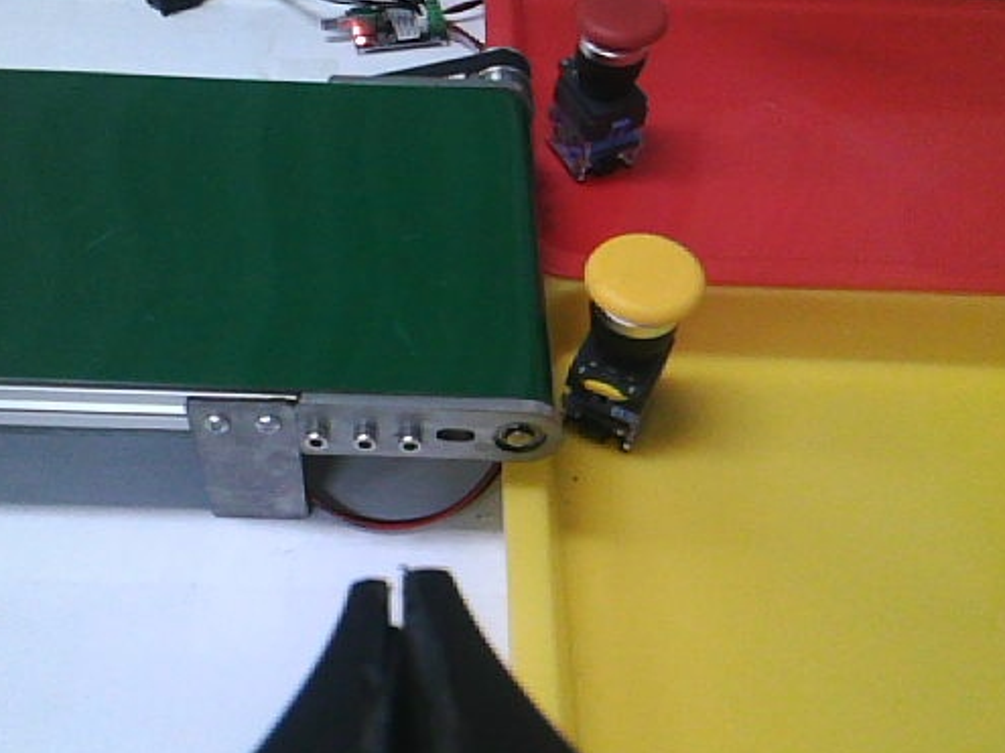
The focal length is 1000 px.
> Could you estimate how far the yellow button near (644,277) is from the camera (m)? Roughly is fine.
0.32m, roughly.
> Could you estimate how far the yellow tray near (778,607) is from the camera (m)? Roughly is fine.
0.33m, roughly.
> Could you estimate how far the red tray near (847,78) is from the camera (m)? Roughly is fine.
0.50m, roughly.
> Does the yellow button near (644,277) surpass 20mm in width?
Yes.
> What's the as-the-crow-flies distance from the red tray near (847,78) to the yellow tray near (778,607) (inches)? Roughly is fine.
Best guess: 12in.
